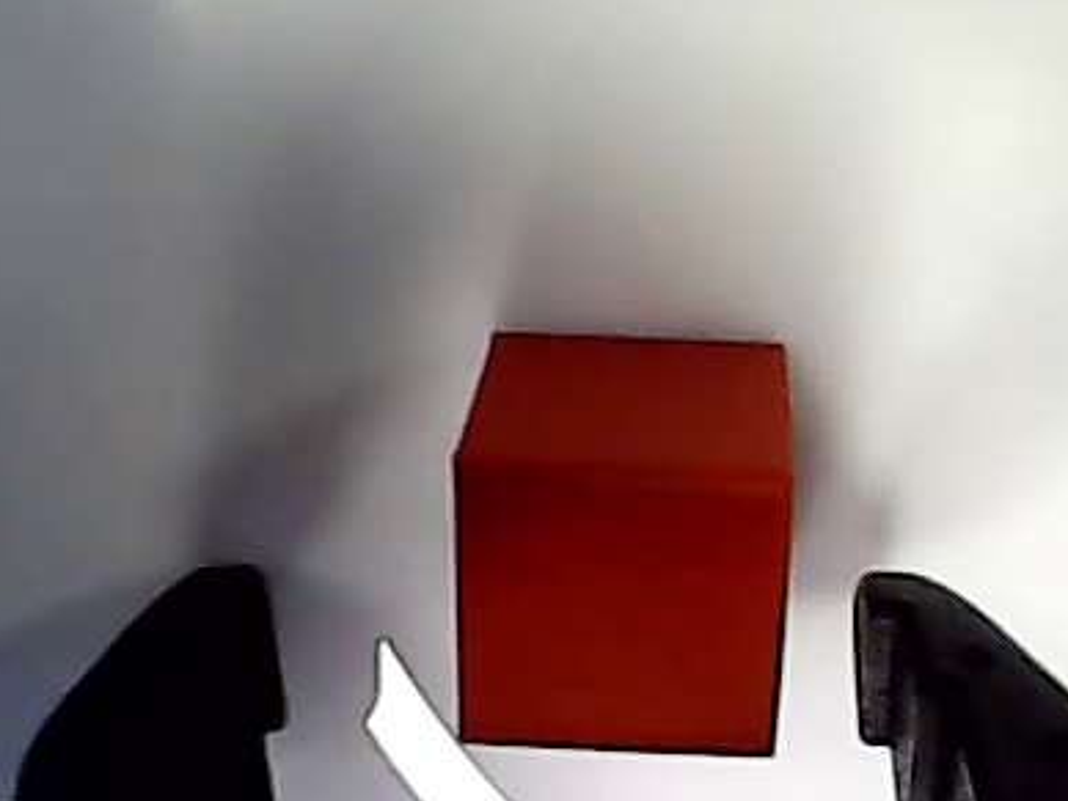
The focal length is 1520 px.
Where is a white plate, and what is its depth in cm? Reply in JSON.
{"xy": [634, 75], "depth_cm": 9.7}
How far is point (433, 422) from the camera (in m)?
0.104
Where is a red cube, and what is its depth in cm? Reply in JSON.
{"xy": [628, 540], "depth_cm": 8.9}
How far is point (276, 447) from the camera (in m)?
0.104
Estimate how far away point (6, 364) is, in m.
0.102
